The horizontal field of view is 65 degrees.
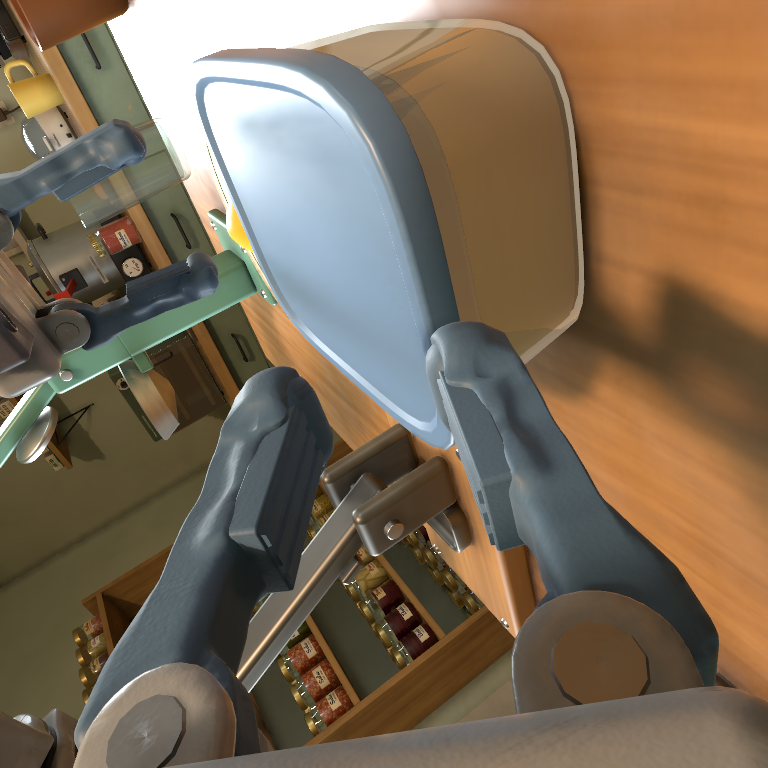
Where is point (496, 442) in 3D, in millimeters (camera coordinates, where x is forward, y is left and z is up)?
(90, -17, -9)

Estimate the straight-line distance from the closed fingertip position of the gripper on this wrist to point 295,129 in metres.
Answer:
0.075

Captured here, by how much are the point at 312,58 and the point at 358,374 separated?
11.2 cm

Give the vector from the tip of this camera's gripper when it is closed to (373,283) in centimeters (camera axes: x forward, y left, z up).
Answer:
(3.7, 0.1, 2.9)

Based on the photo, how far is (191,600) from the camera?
0.274ft

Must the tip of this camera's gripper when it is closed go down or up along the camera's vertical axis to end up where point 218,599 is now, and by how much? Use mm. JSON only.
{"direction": "down", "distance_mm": 29}

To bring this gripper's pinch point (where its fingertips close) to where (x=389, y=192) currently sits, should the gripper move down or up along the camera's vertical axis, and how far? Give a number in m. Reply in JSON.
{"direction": "up", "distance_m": 0.041}

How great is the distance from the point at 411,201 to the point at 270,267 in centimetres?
14.2

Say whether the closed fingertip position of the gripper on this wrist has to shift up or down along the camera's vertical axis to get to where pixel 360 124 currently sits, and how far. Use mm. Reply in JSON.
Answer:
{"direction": "up", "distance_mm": 53}

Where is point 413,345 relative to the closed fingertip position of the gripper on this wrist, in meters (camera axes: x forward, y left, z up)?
(0.036, -0.009, 0.012)

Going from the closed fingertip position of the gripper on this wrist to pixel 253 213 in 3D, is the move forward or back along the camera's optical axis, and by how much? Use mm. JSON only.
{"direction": "forward", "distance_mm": 109}

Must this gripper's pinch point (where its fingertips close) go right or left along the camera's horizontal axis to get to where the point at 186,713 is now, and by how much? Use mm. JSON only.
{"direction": "left", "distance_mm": 21}

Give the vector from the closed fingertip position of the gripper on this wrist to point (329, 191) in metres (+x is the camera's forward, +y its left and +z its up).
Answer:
(0.030, 0.013, 0.051)

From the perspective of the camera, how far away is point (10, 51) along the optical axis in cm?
157.9

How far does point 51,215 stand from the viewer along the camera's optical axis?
2103 millimetres

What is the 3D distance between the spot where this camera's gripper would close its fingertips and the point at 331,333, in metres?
0.105

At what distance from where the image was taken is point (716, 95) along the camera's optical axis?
4.63 inches

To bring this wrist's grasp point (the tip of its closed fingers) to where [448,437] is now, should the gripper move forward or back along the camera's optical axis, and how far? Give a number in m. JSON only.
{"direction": "forward", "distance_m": 0.044}

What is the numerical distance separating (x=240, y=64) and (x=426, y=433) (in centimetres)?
11.3

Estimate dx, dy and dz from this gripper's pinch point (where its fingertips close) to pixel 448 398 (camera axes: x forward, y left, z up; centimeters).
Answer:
(-2.0, -1.2, -0.1)
